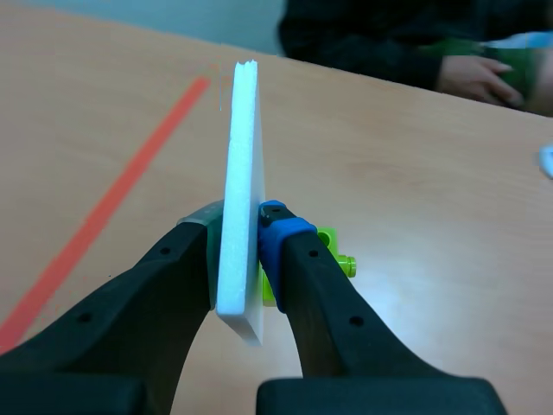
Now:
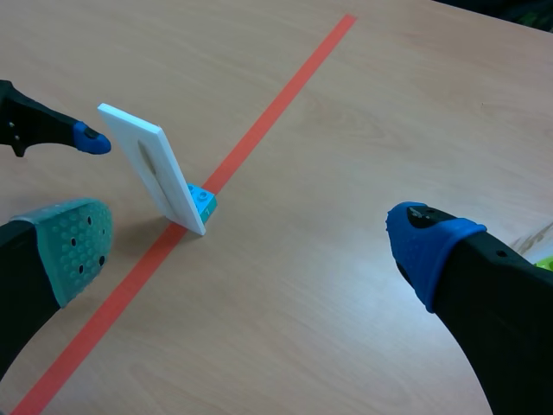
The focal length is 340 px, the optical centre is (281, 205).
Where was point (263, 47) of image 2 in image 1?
[100, 122]
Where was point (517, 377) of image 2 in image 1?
on the gripper
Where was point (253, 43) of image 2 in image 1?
[87, 119]
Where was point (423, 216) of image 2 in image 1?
on the gripper
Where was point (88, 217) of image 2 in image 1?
on the gripper
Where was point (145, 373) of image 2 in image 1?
out of view
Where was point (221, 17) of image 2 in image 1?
[47, 91]
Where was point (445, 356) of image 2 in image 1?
out of view
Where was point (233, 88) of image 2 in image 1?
[58, 177]
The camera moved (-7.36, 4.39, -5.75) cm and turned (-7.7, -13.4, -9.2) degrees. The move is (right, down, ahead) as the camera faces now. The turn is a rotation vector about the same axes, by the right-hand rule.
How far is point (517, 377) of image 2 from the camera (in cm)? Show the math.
Same point in image 1: it moves with the camera, so can't triangulate
Estimated depth ~ 6.6 cm
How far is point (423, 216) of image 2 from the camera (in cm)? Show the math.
Same point in image 1: it moves with the camera, so can't triangulate
Estimated depth ~ 9.2 cm
